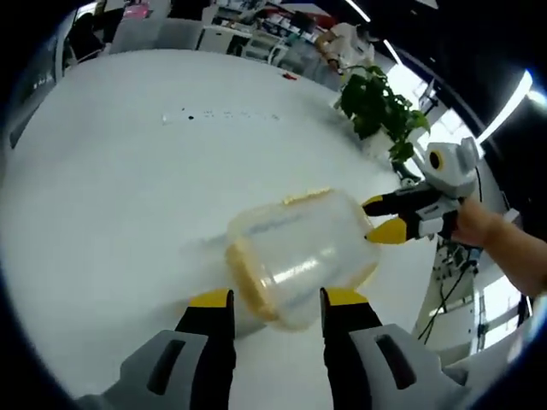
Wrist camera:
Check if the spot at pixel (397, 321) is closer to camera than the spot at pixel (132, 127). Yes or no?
No
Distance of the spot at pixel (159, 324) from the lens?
4.5 in
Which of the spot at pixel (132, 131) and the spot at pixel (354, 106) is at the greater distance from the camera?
The spot at pixel (354, 106)
